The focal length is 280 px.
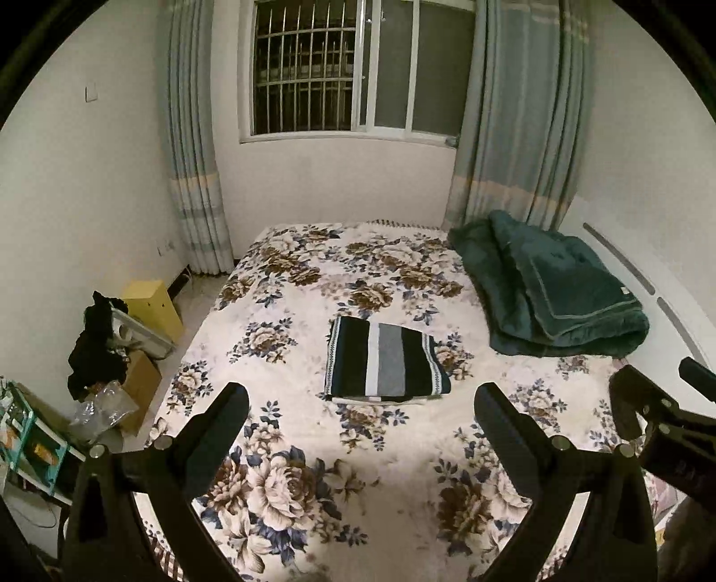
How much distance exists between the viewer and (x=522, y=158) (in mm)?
1214

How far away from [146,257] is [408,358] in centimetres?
167.0

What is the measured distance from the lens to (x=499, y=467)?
21.14 inches

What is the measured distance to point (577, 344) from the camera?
2.415 ft

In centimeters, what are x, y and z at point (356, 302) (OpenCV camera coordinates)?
(-0.6, -1.2, 97.4)

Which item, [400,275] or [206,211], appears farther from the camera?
[206,211]

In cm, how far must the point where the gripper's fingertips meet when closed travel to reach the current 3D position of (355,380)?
53.6

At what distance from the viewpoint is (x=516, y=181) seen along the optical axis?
1322mm

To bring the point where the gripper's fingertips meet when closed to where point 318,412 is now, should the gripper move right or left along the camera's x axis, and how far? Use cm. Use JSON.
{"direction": "left", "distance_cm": 10.1}

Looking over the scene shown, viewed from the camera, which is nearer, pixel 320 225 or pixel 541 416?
pixel 541 416

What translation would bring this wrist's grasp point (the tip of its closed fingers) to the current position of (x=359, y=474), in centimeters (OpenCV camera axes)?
(0.3, 34.7, 40.6)

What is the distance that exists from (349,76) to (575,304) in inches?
66.04

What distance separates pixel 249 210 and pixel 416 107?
1.247 m

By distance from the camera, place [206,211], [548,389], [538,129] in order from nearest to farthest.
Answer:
1. [548,389]
2. [538,129]
3. [206,211]

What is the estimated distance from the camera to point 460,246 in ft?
3.979

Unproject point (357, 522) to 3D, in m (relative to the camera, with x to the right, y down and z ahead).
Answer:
(-0.001, 0.461, 0.447)

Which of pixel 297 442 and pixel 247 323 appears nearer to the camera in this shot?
pixel 297 442

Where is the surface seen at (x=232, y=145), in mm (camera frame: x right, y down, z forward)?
(-784, -1000, 1358)

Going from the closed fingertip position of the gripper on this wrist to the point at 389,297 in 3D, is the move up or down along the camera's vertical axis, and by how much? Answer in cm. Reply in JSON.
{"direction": "up", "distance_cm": 6.7}

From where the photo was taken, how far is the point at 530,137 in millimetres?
1120

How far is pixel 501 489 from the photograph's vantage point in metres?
0.490

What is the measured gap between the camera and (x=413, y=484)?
52.1 cm

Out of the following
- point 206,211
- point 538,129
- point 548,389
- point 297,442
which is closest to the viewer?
point 297,442

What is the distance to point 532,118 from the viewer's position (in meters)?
1.040

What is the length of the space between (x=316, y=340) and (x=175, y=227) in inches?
60.71

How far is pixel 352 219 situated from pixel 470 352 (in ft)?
3.766

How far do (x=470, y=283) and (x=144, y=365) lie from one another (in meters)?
1.590
